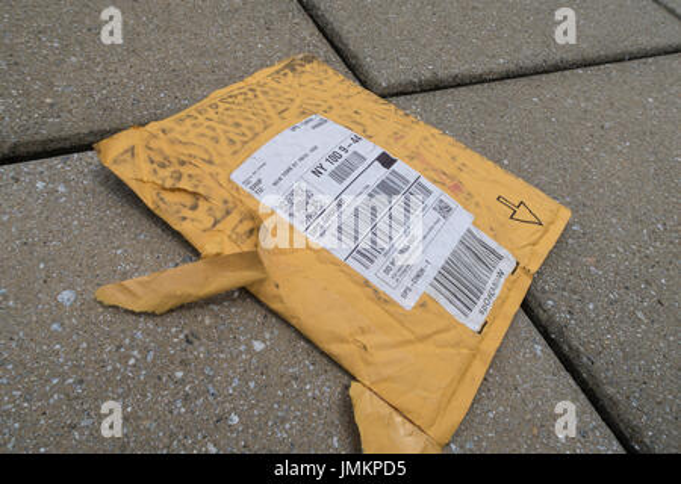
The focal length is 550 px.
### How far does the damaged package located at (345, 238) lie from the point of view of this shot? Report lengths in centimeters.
30.7

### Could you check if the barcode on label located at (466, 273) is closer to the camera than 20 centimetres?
No

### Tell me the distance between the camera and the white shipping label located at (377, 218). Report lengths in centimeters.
31.6

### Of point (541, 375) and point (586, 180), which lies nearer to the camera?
point (541, 375)

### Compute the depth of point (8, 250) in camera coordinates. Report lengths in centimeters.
32.2

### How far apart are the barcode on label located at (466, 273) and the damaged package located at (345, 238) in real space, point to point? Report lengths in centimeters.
7.4

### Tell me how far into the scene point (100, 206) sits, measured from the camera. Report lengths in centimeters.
34.9

